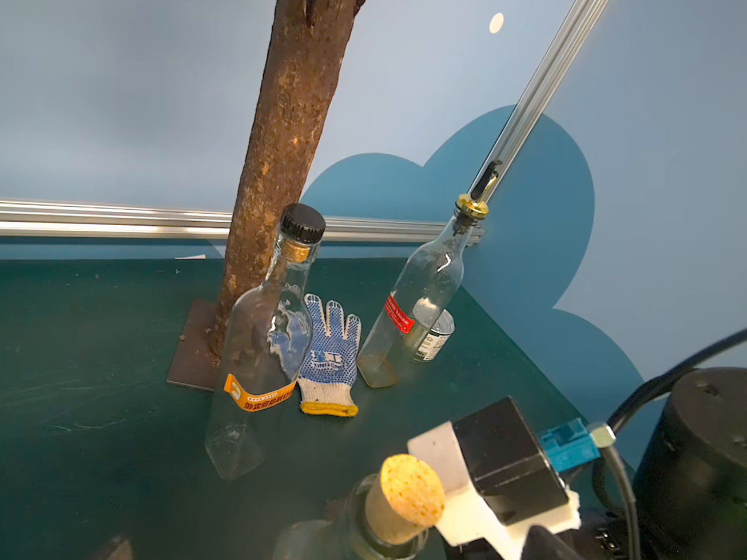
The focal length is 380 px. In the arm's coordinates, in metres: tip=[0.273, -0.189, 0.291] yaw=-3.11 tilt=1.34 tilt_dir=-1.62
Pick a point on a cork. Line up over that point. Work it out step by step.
Cork: pixel (405, 499)
Spot straight below the gripper: below the image
Gap right in the image ~ 0.038 m
Gap up in the image ~ 0.026 m
Image right, in the arm's axes = (cos(yaw), sin(yaw)) = (cos(-3.11), sin(-3.11)) = (-1.000, -0.032)
Image up, in the arm's axes = (-sin(yaw), cos(yaw)) = (0.032, -1.000)
Move = gap right * image right + gap up * image up = 0.038 * (-1.000, -0.032) + 0.026 * (0.032, -1.000) = (-0.037, -0.027) m
New position = tip + move = (0.273, -0.189) + (-0.037, -0.027) = (0.236, -0.216) m
Length of the move = sqrt((-0.037)**2 + (-0.027)**2) = 0.046 m
Already lined up (within 0.02 m)? 0.046 >= 0.02, so no
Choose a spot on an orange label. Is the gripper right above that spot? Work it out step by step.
Orange label: pixel (249, 402)
Spot straight below the gripper: below the image
Gap right in the image ~ -0.011 m
Gap up in the image ~ 0.153 m
Image right, in the arm's axes = (cos(yaw), sin(yaw)) = (cos(-3.11), sin(-3.11)) = (-1.000, -0.032)
Image up, in the arm's axes = (-sin(yaw), cos(yaw)) = (0.032, -1.000)
Move = gap right * image right + gap up * image up = -0.011 * (-1.000, -0.032) + 0.153 * (0.032, -1.000) = (0.016, -0.153) m
New position = tip + move = (0.273, -0.189) + (0.016, -0.153) = (0.289, -0.342) m
Length of the move = sqrt(0.016**2 + (-0.153)**2) = 0.154 m
Lined up (within 0.02 m)? 0.154 >= 0.02, so no
